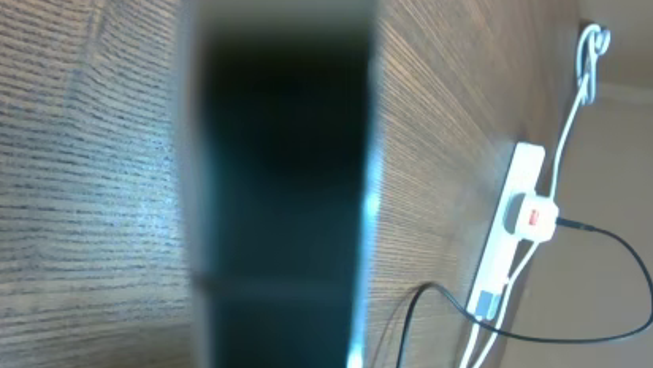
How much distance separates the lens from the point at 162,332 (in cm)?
17.9

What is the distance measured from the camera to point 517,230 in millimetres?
569

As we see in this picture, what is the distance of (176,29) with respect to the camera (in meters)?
0.157

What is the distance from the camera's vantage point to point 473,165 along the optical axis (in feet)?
1.522

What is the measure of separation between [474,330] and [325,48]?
2.111ft

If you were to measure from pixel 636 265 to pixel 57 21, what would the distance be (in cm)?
93.5

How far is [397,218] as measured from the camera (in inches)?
13.47

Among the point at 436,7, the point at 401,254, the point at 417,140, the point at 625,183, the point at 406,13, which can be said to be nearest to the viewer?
the point at 406,13

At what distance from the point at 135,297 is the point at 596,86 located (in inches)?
36.78

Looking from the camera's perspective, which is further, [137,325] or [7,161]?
[137,325]

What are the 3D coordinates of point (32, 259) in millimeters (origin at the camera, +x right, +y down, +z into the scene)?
(-79, 20, 132)

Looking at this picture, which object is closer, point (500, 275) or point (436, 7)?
point (436, 7)

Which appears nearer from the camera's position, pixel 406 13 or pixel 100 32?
pixel 100 32

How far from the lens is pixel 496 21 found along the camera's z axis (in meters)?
0.422

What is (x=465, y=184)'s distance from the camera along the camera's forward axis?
45.8cm

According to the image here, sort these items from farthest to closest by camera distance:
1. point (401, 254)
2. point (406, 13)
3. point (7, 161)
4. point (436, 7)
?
1. point (401, 254)
2. point (436, 7)
3. point (406, 13)
4. point (7, 161)

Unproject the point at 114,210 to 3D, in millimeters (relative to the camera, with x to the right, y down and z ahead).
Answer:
(-64, 8, 151)

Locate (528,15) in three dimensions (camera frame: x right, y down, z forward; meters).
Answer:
(0.189, -0.158, 0.500)

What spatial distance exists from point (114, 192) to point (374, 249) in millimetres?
200

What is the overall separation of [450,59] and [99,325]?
11.27 inches

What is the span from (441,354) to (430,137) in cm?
27.7

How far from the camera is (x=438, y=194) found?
0.403 metres

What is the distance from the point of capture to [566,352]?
0.882 metres
